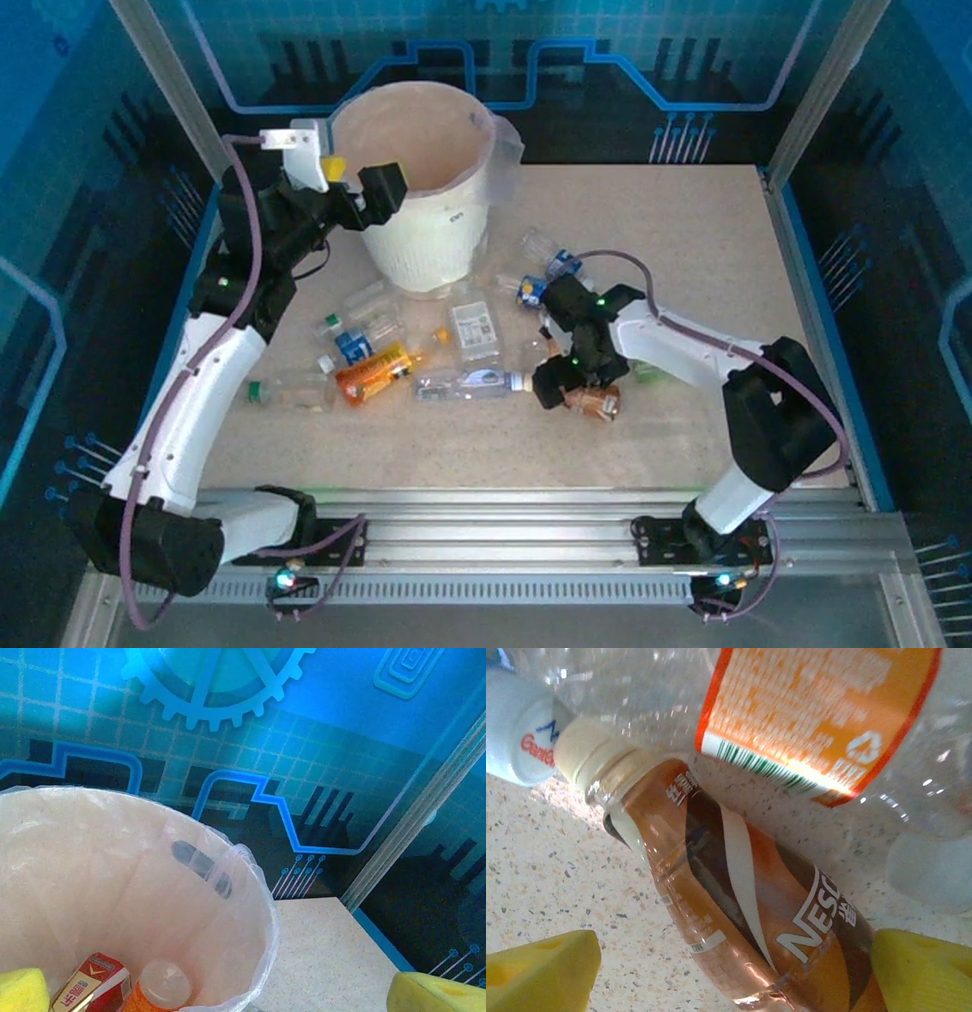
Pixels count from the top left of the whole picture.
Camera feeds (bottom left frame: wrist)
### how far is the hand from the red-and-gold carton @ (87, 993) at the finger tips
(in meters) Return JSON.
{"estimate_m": 0.371}

